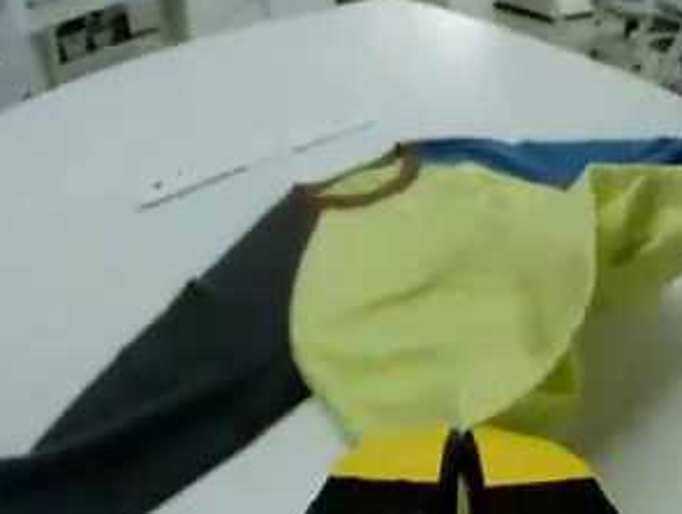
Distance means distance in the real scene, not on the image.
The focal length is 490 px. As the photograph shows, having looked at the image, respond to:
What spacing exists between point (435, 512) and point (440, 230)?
1.116 feet

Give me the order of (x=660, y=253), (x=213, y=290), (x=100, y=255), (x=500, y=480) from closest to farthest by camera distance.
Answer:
(x=500, y=480), (x=660, y=253), (x=213, y=290), (x=100, y=255)

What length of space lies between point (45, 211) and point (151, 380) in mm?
315

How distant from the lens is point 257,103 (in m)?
0.651

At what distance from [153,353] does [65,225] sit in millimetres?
238

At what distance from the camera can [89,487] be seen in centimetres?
25.6

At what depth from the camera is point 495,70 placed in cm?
68.5

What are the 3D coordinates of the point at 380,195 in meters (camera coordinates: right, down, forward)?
(0.036, -0.056, 0.448)

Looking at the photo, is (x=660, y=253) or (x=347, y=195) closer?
(x=660, y=253)

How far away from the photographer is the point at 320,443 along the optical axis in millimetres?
276

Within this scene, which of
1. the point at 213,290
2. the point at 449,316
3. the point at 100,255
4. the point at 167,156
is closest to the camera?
the point at 449,316

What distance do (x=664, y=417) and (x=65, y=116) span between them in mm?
882

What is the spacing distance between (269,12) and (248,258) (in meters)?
2.197

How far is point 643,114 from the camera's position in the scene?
0.550 meters

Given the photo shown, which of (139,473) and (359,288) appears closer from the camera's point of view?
(139,473)

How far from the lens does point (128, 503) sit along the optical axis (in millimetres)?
250

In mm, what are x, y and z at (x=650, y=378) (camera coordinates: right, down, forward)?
(196, 84, 267)

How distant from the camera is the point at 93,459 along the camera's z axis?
0.883 ft

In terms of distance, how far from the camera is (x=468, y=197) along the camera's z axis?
433mm

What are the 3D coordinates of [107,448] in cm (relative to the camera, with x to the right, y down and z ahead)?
(-15.7, 12.1, 27.5)

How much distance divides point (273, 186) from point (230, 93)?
0.920 feet

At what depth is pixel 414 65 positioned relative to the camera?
0.712 metres

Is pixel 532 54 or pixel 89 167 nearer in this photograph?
pixel 89 167
